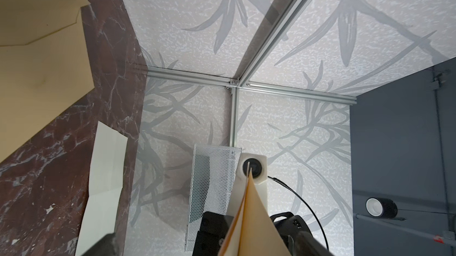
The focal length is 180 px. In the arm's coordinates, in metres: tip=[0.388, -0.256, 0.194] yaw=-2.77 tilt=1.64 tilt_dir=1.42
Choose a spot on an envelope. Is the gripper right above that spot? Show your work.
Envelope: at (19, 70)
Going straight down, the gripper lands: left of the picture
Error right in the picture ≈ -0.034 m, ignoring height (the point only appears right of the landing spot because of the viewpoint)
Error up in the picture ≈ -0.141 m
Picture right, in the arm's axes = (cos(yaw), sin(yaw)) = (cos(-2.77), sin(-2.77)) = (-0.932, -0.363)
Picture up, in the arm's axes = (-sin(yaw), cos(yaw)) = (0.363, -0.932)
Move = error right * picture right + error up * picture up = -0.034 * (-0.932, -0.363) + (-0.141) * (0.363, -0.932) = (-0.019, 0.144) m
Goal = tip + move = (0.388, -0.256) + (-0.019, 0.144) = (0.369, -0.112) m
Distance to move = sqrt((-0.019)^2 + 0.144^2) = 0.145 m
Lined up (within 0.02 m)? 0.145 >= 0.02, so no
